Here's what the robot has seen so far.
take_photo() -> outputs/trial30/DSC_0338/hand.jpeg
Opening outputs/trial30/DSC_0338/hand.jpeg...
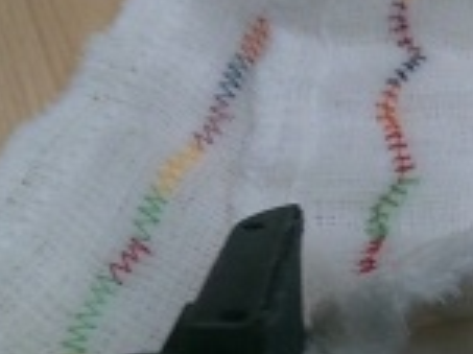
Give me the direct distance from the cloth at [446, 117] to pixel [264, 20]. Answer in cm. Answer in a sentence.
The distance of the cloth at [446, 117] from pixel [264, 20] is about 4.4 cm.
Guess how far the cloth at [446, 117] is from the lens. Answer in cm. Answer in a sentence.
The cloth at [446, 117] has a depth from the camera of 13.4 cm.
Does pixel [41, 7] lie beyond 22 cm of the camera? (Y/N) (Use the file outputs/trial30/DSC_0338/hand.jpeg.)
N
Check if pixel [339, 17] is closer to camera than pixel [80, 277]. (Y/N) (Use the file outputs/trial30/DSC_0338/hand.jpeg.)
N
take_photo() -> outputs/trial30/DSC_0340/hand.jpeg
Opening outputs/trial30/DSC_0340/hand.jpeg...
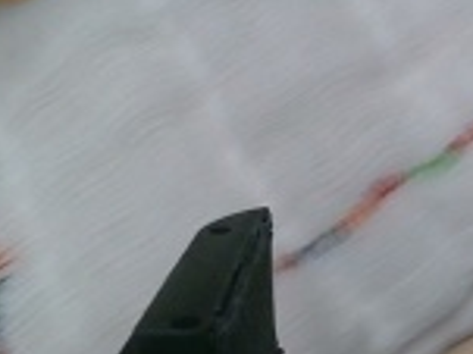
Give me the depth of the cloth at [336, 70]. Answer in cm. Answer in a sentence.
Relative to the camera, the cloth at [336, 70] sits at a depth of 16.8 cm.
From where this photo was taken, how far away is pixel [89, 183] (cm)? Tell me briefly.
The range from the camera to pixel [89, 183] is 17.0 cm.
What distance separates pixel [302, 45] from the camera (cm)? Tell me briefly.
The scene depth at pixel [302, 45] is 17.0 cm.
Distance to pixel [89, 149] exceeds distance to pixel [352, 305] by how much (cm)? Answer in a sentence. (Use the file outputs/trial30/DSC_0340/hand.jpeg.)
The distance from the camera to pixel [89, 149] exceeds that to pixel [352, 305] by 2.4 cm.
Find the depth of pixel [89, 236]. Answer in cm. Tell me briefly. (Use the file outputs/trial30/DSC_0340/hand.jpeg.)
The camera sees pixel [89, 236] at a depth of 16.4 cm.
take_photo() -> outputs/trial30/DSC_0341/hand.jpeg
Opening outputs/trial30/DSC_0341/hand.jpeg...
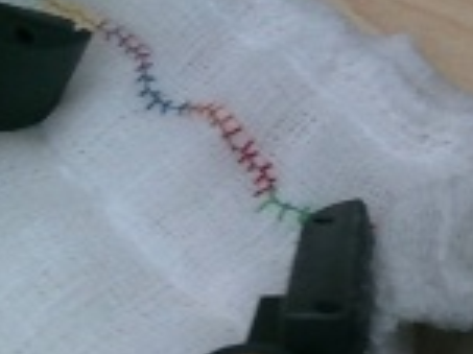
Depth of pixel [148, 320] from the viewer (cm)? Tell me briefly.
The image puts pixel [148, 320] at a depth of 9.4 cm.
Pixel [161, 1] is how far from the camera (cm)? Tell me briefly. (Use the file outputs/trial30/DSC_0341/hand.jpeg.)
Pixel [161, 1] has a depth from the camera of 12.0 cm.
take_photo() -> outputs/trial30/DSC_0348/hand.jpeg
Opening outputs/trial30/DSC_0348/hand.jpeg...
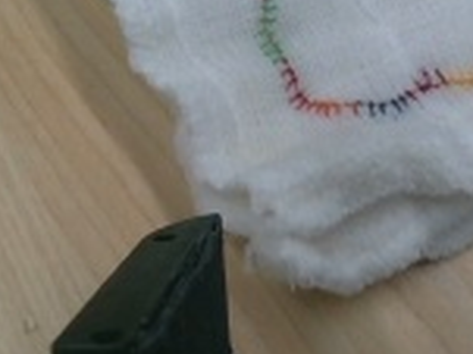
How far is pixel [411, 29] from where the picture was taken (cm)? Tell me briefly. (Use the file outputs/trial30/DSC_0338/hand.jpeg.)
Pixel [411, 29] sits 14.7 cm from the camera.
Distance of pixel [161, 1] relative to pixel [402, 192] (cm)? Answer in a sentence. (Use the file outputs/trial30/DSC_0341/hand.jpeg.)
Measured in 3D, the distance from pixel [402, 192] to pixel [161, 1] is 5.5 cm.
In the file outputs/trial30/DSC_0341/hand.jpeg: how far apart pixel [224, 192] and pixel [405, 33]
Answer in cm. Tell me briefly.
The 3D distance between pixel [224, 192] and pixel [405, 33] comes to 5.7 cm.
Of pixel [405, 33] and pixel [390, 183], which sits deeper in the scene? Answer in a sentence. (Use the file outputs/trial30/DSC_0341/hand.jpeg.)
Comparing how far pixel [405, 33] and pixel [390, 183] are from the camera, the farther is pixel [405, 33].
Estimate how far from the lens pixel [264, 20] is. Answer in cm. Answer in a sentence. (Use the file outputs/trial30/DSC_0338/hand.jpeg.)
Relative to the camera, pixel [264, 20] sits at a depth of 14.8 cm.
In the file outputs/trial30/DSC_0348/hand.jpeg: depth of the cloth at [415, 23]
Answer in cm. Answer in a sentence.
The distance between the lens and the cloth at [415, 23] is 14.8 cm.
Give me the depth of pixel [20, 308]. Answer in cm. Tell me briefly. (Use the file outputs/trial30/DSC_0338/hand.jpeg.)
Pixel [20, 308] appears at a camera distance of 10.4 cm.
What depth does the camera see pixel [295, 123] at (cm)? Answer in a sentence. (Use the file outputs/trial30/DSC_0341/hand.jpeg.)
Relative to the camera, pixel [295, 123] sits at a depth of 10.1 cm.
